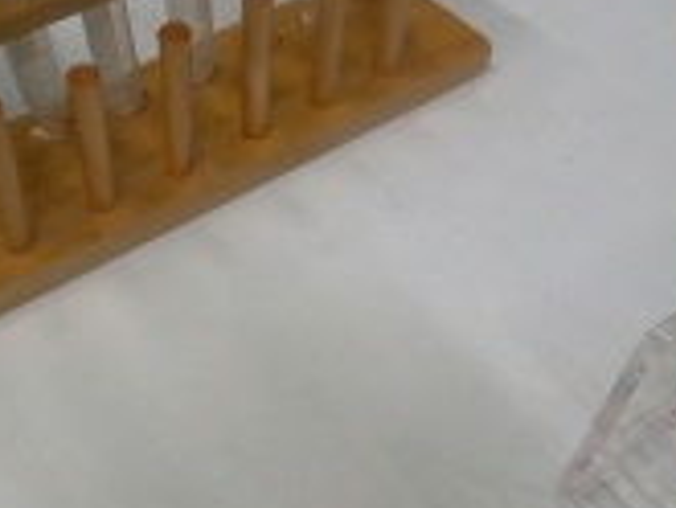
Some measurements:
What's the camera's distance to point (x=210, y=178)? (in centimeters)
Maybe 29.8 cm.
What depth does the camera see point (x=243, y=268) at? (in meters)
Roughly 0.295 m from the viewpoint.
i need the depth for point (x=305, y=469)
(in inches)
It's about 10.0 in away.
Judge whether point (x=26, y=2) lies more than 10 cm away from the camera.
yes
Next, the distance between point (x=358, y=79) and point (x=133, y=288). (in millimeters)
About 116 mm.
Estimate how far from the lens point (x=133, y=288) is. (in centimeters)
28.6 cm, roughly.
